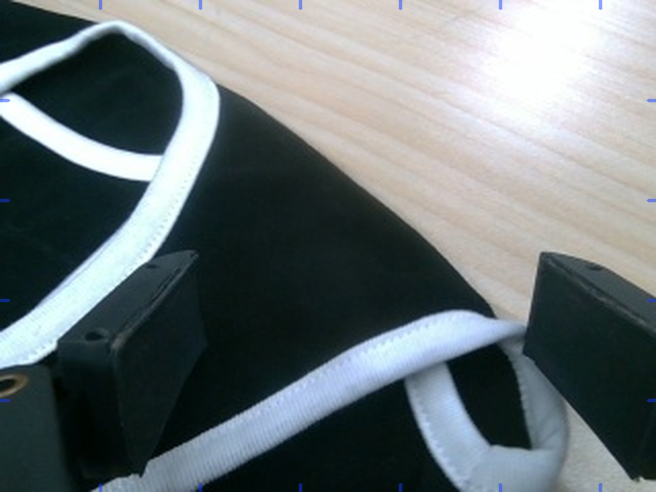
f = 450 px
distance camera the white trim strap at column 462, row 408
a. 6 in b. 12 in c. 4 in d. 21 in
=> c
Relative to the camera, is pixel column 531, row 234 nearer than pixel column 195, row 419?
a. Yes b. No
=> b
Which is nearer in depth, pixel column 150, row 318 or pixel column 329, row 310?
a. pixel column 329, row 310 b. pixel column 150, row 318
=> b
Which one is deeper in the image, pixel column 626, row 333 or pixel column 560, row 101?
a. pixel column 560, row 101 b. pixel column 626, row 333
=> a
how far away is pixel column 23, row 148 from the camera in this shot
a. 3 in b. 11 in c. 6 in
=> c
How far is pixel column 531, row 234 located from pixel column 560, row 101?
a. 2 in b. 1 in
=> a
